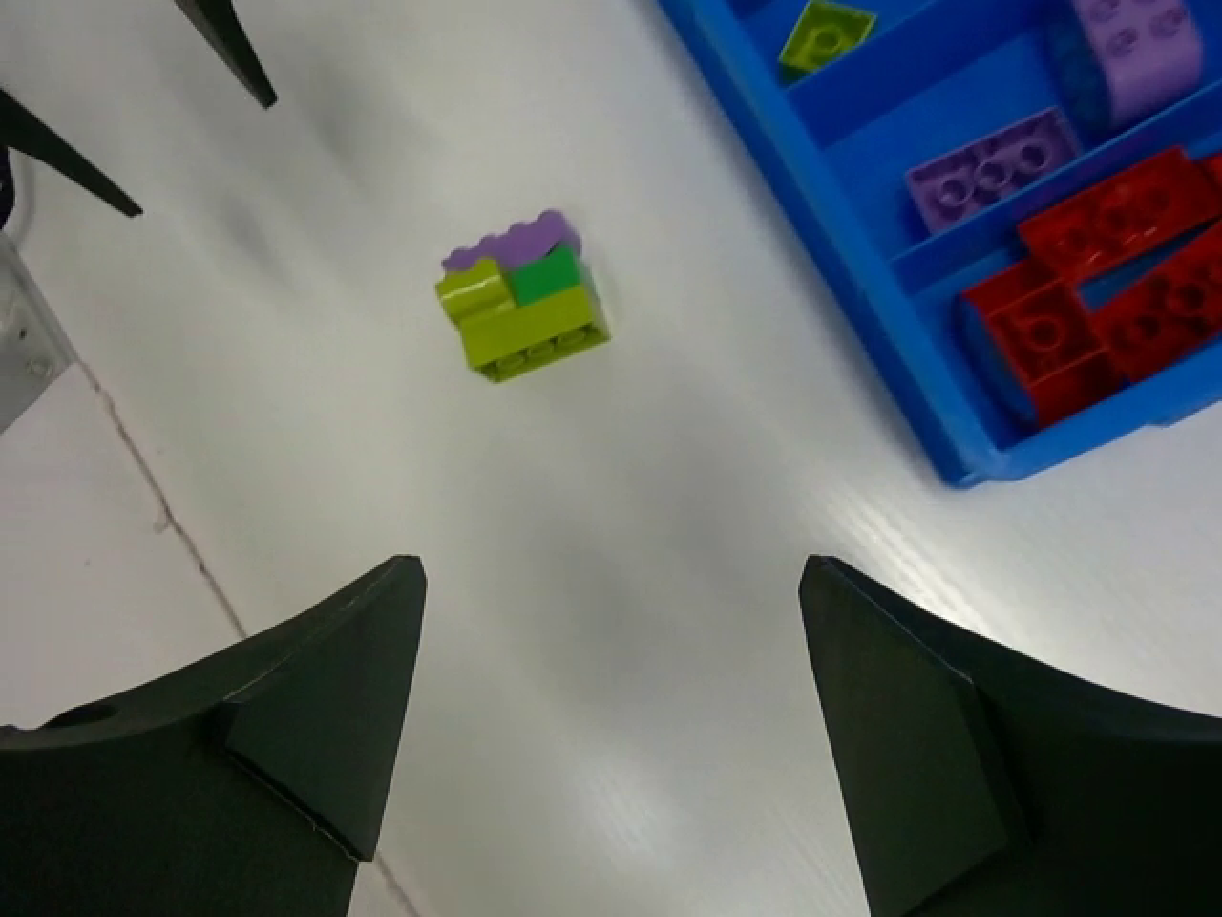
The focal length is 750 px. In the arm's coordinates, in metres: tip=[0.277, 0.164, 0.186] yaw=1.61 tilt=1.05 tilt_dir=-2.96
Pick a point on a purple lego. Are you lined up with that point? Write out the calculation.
Purple lego: pixel (982, 172)
Where the gripper would land if lowered straight down: (725, 591)
Error right in the image ≈ 0.116 m
Error up in the image ≈ 0.169 m
Image right, in the arm's axes = (cos(yaw), sin(yaw)) = (cos(1.61), sin(1.61)) = (-0.039, 0.999)
Image up, in the arm's axes = (-sin(yaw), cos(yaw)) = (-0.999, -0.039)
Move = error right * image right + error up * image up = 0.116 * (-0.039, 0.999) + 0.169 * (-0.999, -0.039) = (-0.173, 0.109) m
New position = tip + move = (0.277, 0.164) + (-0.173, 0.109) = (0.104, 0.273) m
Length of the move = sqrt((-0.173)^2 + 0.109^2) = 0.204 m
Lined up (within 0.02 m)? 0.204 >= 0.02, so no
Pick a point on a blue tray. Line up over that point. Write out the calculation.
Blue tray: pixel (948, 71)
Where the gripper would land if lowered straight down: (725, 591)
Error right in the image ≈ 0.109 m
Error up in the image ≈ 0.225 m
Image right, in the arm's axes = (cos(yaw), sin(yaw)) = (cos(1.61), sin(1.61)) = (-0.039, 0.999)
Image up, in the arm's axes = (-sin(yaw), cos(yaw)) = (-0.999, -0.039)
Move = error right * image right + error up * image up = 0.109 * (-0.039, 0.999) + 0.225 * (-0.999, -0.039) = (-0.229, 0.100) m
New position = tip + move = (0.277, 0.164) + (-0.229, 0.100) = (0.048, 0.264) m
Length of the move = sqrt((-0.229)^2 + 0.100^2) = 0.250 m
Already lined up (within 0.02 m)? 0.250 >= 0.02, so no
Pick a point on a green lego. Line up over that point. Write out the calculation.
Green lego: pixel (506, 344)
Where the gripper would land if lowered straight down: (725, 591)
Error right in the image ≈ -0.093 m
Error up in the image ≈ 0.113 m
Image right, in the arm's axes = (cos(yaw), sin(yaw)) = (cos(1.61), sin(1.61)) = (-0.039, 0.999)
Image up, in the arm's axes = (-sin(yaw), cos(yaw)) = (-0.999, -0.039)
Move = error right * image right + error up * image up = -0.093 * (-0.039, 0.999) + 0.113 * (-0.999, -0.039) = (-0.109, -0.097) m
New position = tip + move = (0.277, 0.164) + (-0.109, -0.097) = (0.168, 0.067) m
Length of the move = sqrt((-0.109)^2 + (-0.097)^2) = 0.146 m
Already lined up (within 0.02 m)? 0.146 >= 0.02, so no
